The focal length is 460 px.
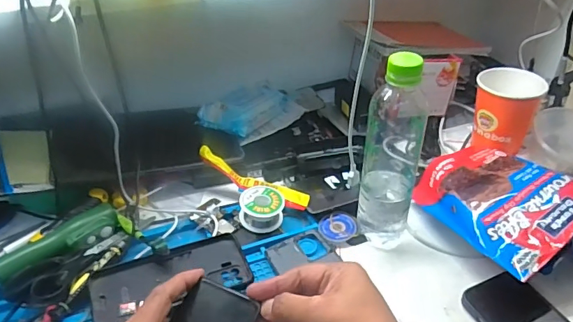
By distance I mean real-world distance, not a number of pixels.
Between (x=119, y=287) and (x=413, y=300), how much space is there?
31.2cm

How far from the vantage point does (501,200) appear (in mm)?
515

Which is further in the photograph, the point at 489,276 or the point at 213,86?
the point at 213,86

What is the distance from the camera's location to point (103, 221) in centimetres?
54.0

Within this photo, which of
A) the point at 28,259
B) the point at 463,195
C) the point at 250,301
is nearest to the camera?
the point at 250,301

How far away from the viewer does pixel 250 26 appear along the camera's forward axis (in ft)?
2.585

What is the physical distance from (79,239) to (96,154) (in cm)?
14.8

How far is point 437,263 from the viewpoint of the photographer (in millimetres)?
526

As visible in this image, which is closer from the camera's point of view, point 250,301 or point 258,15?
point 250,301

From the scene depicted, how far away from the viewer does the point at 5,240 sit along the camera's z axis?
1.834ft

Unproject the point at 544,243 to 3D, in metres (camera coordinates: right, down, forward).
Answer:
(0.263, 0.084, 0.465)

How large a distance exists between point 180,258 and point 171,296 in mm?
125

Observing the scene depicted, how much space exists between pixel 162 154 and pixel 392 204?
0.355 metres

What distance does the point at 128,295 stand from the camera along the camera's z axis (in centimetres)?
47.3

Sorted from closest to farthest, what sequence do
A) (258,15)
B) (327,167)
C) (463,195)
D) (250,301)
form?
(250,301) → (463,195) → (327,167) → (258,15)

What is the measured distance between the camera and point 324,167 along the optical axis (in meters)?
0.625

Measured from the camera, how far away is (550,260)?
45.6 cm

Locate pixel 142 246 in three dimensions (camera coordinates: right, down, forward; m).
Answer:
(-0.170, 0.101, 0.535)

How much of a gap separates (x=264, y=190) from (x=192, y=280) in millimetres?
186

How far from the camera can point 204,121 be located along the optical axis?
0.666 meters

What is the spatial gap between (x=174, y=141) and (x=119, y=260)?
0.737ft

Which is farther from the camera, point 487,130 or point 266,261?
point 487,130

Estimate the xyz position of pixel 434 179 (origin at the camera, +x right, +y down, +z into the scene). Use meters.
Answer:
(0.188, 0.024, 0.578)
